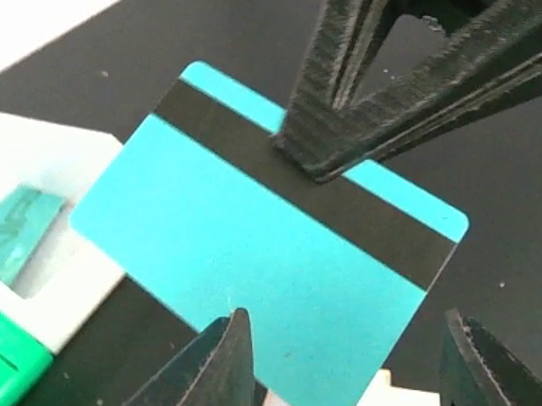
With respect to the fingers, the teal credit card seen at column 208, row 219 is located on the left.
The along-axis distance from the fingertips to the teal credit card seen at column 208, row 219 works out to 4.3 centimeters.
